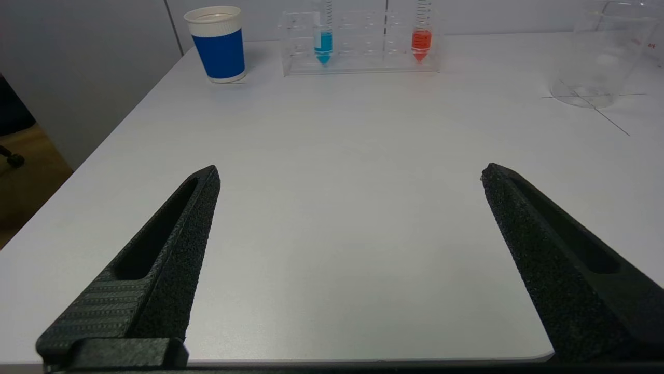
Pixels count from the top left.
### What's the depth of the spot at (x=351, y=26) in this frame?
616 millimeters.

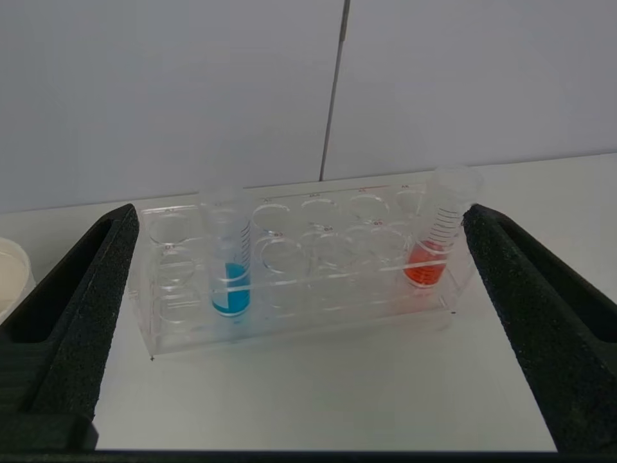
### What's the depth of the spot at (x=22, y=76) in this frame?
291 millimeters.

